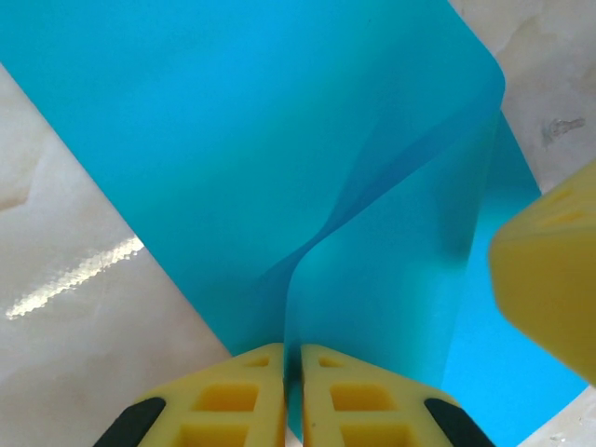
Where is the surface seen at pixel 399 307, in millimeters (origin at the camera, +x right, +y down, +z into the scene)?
(29, 22, 98)

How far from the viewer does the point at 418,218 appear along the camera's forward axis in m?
0.10

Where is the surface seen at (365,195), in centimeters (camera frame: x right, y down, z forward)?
(1.9, -0.8, 9.4)

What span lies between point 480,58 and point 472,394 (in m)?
0.10

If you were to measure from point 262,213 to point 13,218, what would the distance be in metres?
0.05

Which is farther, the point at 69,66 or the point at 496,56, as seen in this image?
the point at 496,56

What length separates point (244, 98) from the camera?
0.279ft

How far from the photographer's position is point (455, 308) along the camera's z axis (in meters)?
0.10

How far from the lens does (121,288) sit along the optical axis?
84 millimetres

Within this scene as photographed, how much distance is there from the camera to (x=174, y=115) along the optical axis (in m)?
0.08

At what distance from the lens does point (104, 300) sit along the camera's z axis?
0.274 ft

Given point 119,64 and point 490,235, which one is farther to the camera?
point 490,235

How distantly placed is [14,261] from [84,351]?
25 millimetres

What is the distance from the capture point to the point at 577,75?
0.10 meters

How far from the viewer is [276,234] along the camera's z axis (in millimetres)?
90

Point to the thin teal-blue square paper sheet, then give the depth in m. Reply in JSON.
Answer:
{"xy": [233, 141], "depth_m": 0.086}

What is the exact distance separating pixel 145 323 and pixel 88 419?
0.03 meters
